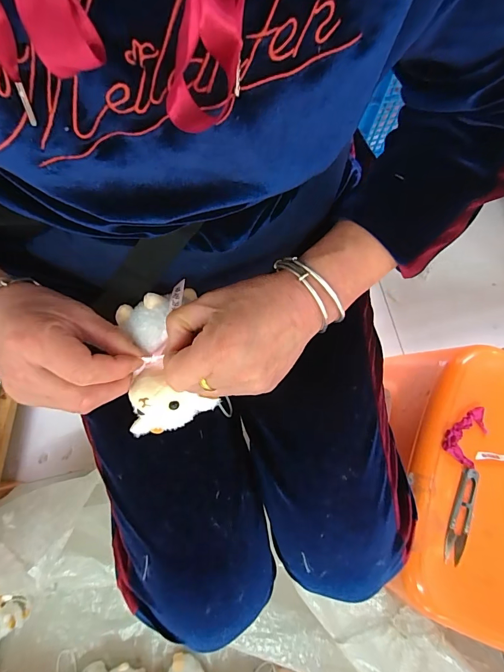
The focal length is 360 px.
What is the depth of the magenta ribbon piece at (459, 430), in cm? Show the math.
Endpoints: (482, 407), (461, 464)
True size ≈ 7.2 cm
Size in the image = √((482 - 461)² + (464 - 407)²) = 61 px
Distance from the camera = focal length × true size / size in the image = 360 × 7.2 / 61 = 42.5 cm
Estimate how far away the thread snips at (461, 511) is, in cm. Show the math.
Endpoints: (475, 469), (453, 565)
True size ≈ 11.2 cm
Size in the image = √((475 - 453)² + (565 - 469)²) = 98 px
Distance from the camera = focal length × true size / size in the image = 360 × 11.2 / 98 = 41.1 cm
